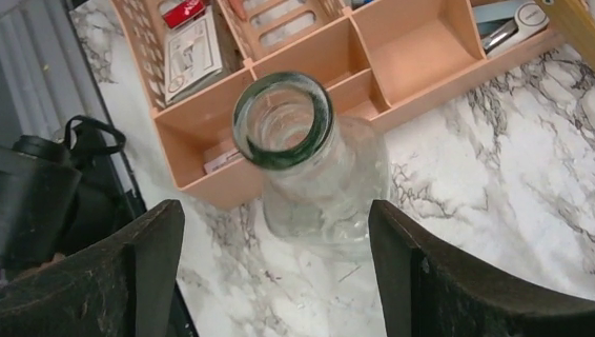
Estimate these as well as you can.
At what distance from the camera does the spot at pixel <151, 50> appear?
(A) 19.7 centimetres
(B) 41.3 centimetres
B
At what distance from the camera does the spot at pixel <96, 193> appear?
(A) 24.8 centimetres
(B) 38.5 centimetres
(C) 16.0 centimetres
B
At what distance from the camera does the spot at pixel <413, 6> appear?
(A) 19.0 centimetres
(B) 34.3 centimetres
B
